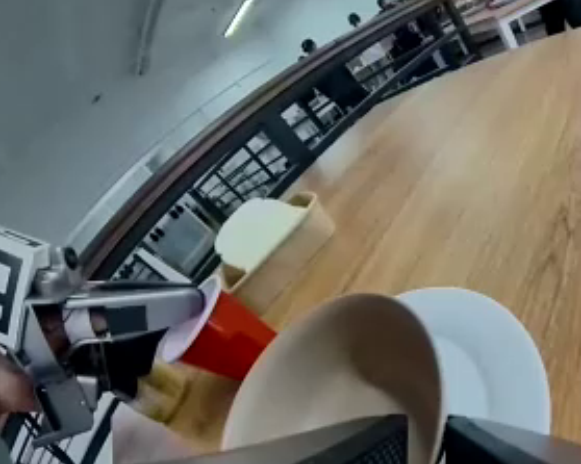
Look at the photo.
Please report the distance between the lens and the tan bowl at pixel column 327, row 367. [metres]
0.147 metres
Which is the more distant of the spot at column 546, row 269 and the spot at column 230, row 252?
the spot at column 230, row 252
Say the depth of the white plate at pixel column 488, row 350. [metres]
0.121 metres
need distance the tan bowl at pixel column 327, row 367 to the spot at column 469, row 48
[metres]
1.861 metres
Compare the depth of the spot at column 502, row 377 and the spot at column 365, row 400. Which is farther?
the spot at column 365, row 400
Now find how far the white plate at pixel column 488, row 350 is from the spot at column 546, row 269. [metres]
0.061 metres
